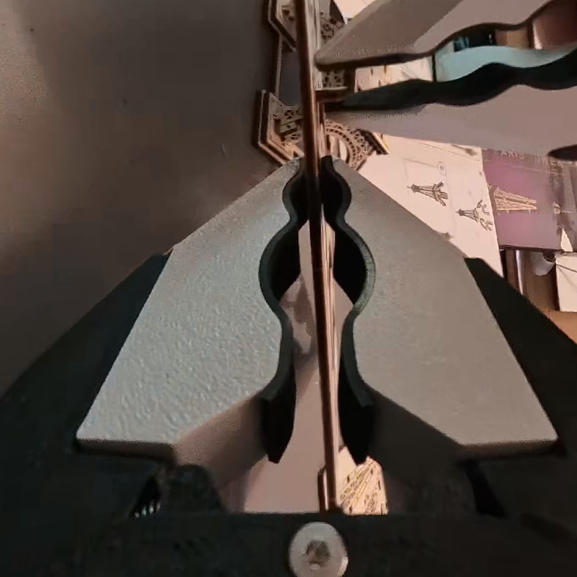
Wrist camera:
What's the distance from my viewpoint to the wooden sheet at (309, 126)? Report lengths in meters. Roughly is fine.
Roughly 0.12 meters.
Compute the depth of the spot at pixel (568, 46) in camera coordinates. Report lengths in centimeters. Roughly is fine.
About 14 centimeters.
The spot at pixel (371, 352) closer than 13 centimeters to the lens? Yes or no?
yes
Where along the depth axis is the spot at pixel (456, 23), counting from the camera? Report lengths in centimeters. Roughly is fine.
Estimated at 11 centimeters.
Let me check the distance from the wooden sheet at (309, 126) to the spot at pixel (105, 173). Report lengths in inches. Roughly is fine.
I'd say 2 inches.
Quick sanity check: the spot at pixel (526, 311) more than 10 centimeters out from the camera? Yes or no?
no
